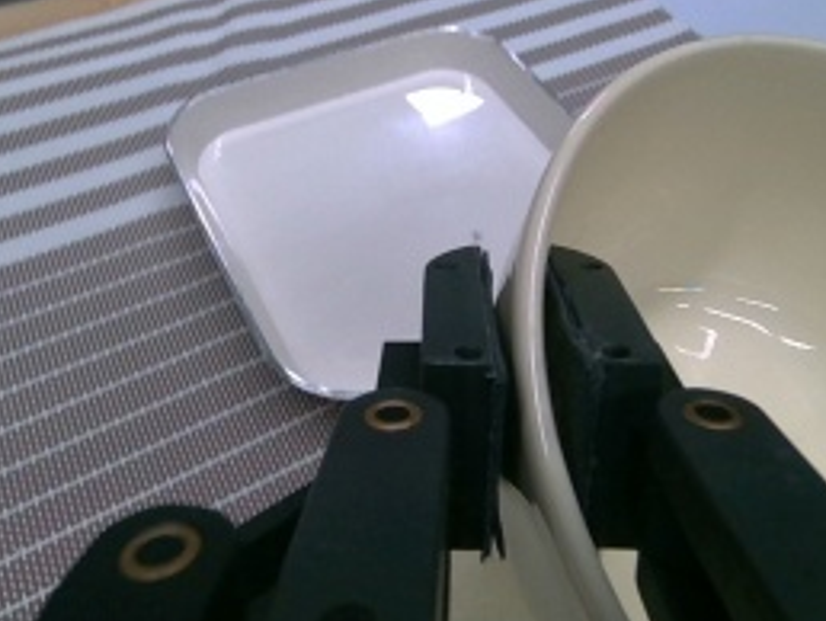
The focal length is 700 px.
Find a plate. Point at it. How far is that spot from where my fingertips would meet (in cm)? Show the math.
Where the fingertips would meet: at (506, 305), depth ≈ 11.2 cm
Plate: at (360, 161), depth ≈ 27.9 cm
Ahead = object depth - fingertip depth = 27.9 - 11.2 = 16.7 cm
Right of the fingertips ≈ -4.3 cm
Down from the fingertips ≈ -4.8 cm
Total distance = √(ahead² + right² + down²) = √(16.7² + (-4.3)² + (-4.8)²) = 17.9 cm
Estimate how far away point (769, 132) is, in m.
0.12
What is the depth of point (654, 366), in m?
0.07
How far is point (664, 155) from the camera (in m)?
0.12
